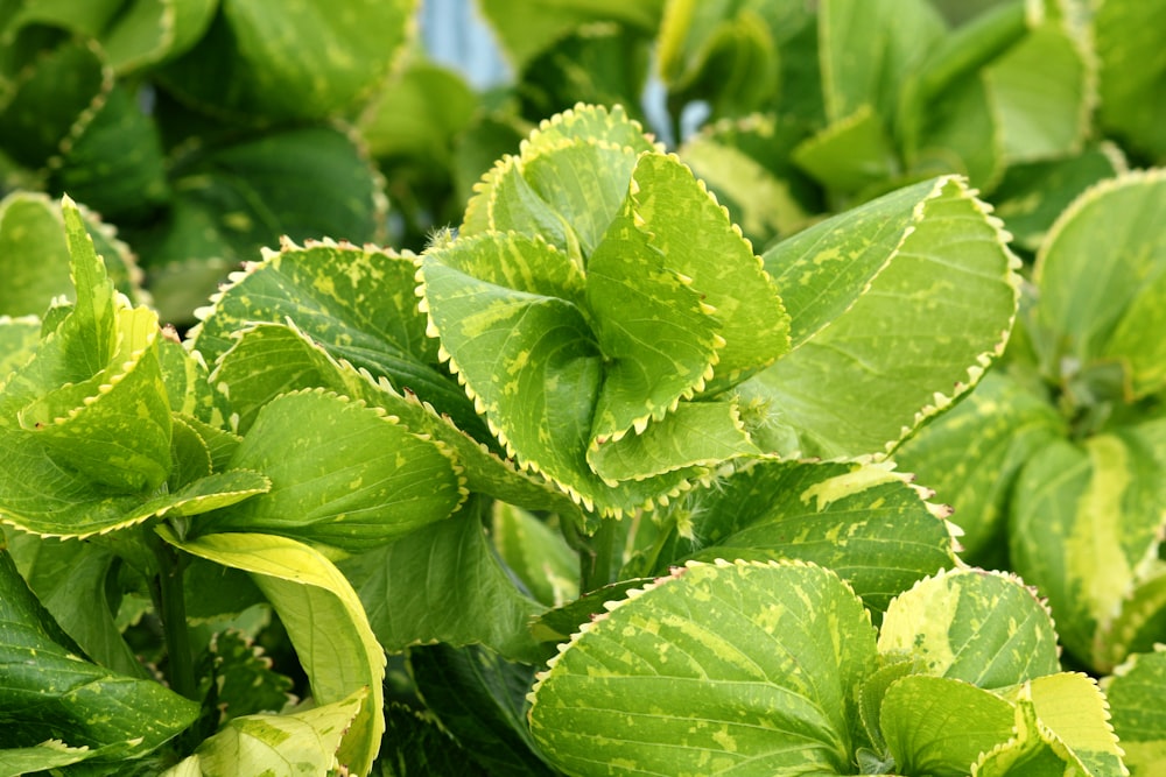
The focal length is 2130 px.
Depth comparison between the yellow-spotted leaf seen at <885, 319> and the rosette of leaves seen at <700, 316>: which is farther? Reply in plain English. Farther: the yellow-spotted leaf
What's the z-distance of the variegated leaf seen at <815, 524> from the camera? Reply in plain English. Close to 58.0cm.
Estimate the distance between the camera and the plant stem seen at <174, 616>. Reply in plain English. 57.7cm from the camera.
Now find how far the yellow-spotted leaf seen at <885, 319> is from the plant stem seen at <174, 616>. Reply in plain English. That's roughly 22.2cm.
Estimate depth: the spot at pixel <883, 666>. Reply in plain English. I'd estimate 55.2cm.
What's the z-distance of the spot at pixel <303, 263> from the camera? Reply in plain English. Its depth is about 59.2cm.
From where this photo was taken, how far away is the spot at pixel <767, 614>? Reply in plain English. Somewhere near 54.1cm.
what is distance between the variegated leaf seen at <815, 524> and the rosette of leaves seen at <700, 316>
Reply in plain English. Roughly 7.8cm in a straight line.
